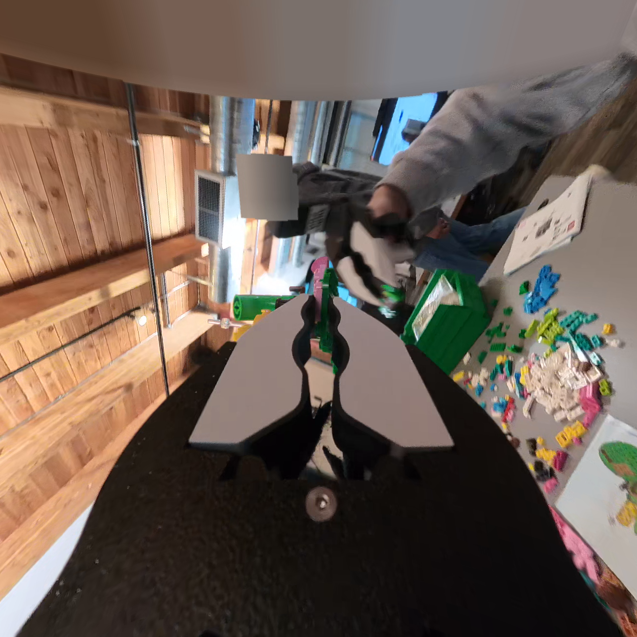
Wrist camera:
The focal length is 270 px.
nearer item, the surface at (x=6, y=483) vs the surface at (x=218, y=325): surface at (x=6, y=483)
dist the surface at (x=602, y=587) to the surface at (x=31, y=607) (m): 4.3
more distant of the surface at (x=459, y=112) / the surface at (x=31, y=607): surface at (x=31, y=607)
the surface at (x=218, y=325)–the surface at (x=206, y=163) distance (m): 2.4
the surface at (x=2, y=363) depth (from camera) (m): 2.1
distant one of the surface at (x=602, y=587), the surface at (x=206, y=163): surface at (x=206, y=163)
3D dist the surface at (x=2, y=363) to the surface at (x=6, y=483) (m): 0.9
